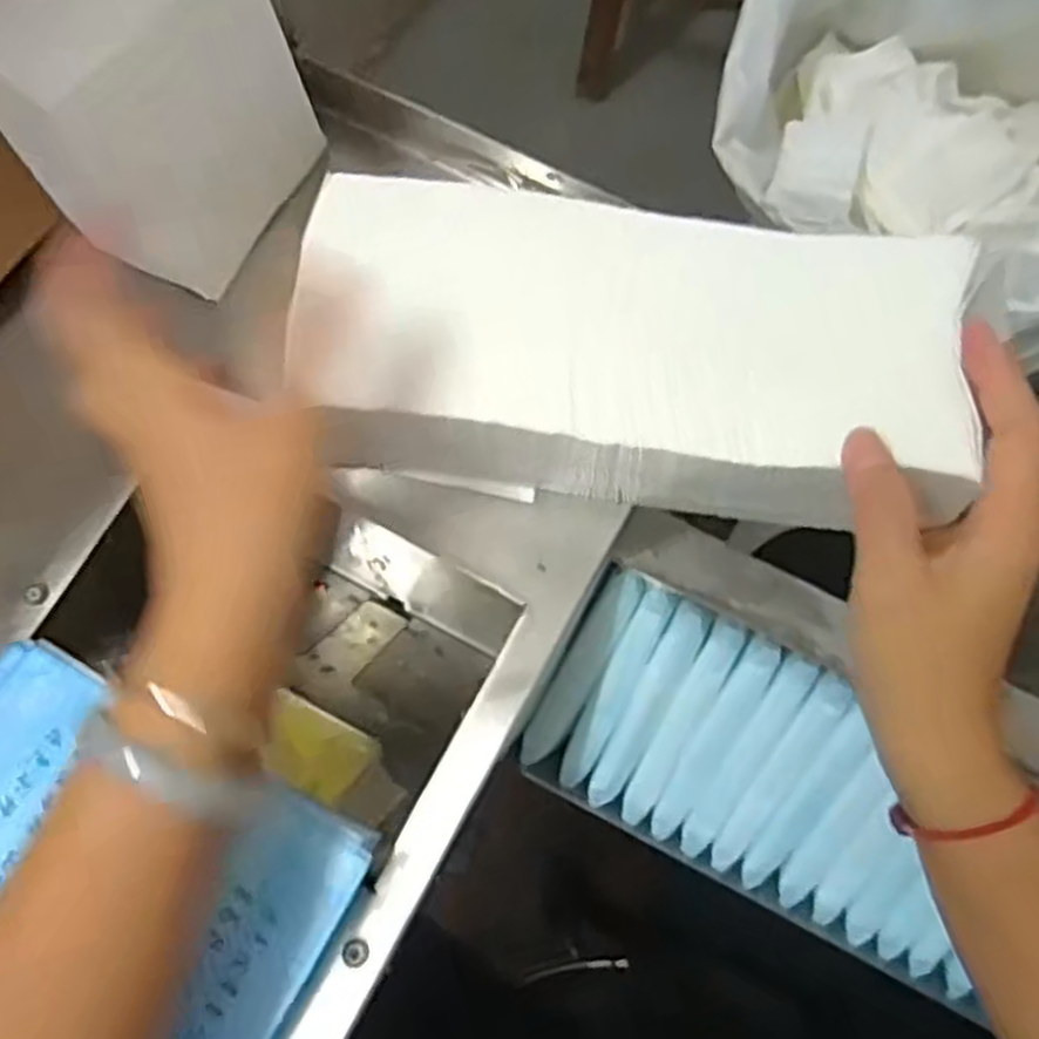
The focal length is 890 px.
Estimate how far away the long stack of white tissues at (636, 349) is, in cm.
35.7
